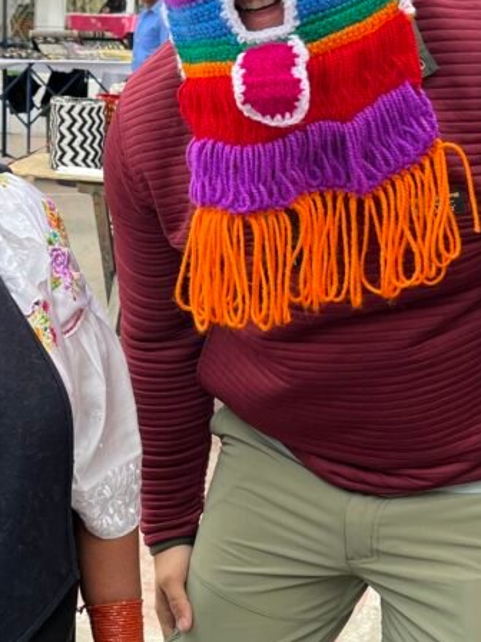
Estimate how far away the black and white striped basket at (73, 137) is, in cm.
468.4
